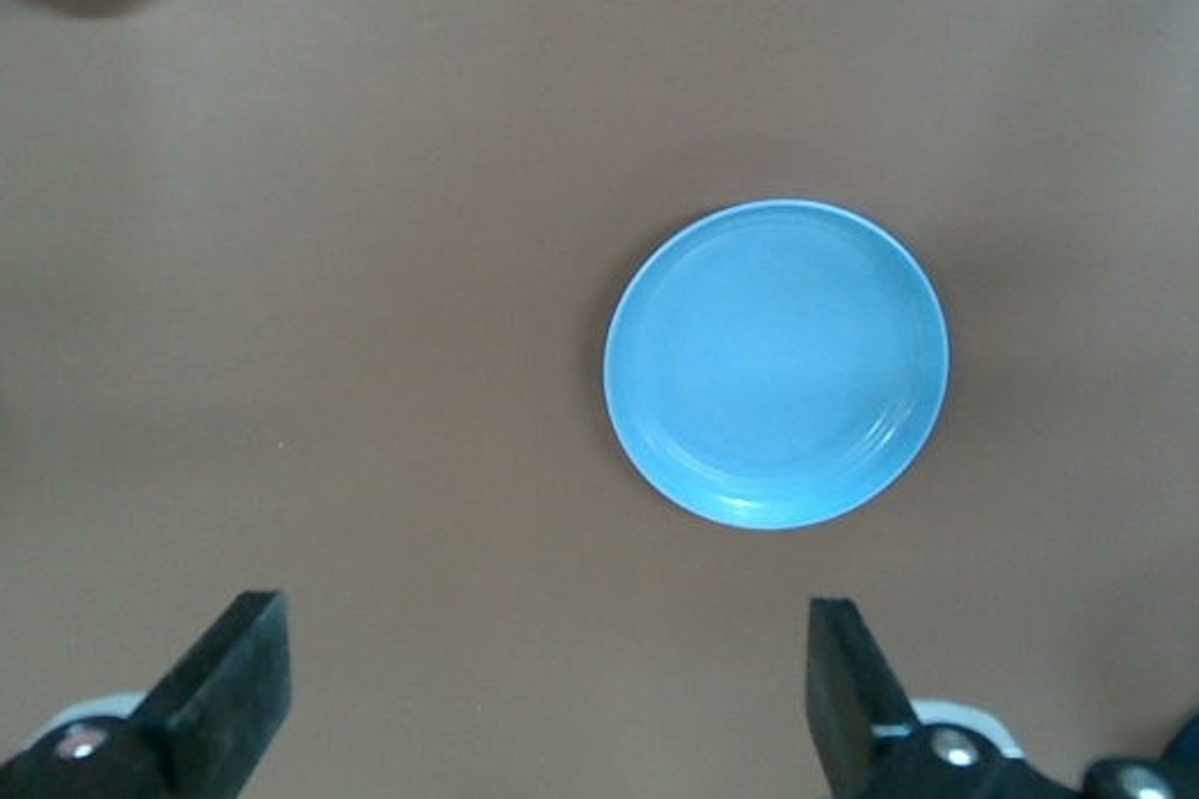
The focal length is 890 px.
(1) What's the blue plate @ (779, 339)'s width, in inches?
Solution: 7.9 inches
